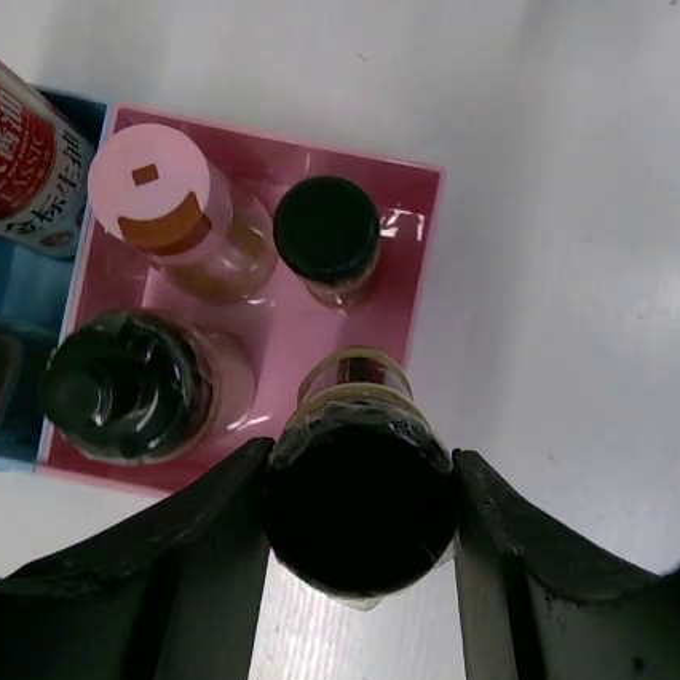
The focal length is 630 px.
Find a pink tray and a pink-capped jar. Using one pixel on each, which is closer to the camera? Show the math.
Pink tray: at (286, 331), depth ≈ 34.2 cm
Pink-capped jar: at (158, 198), depth ≈ 23.3 cm
Comparison: 23.3 < 34.2
Answer: pink-capped jar
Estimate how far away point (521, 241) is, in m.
0.347
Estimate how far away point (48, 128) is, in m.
0.244
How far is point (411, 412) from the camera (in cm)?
13.9
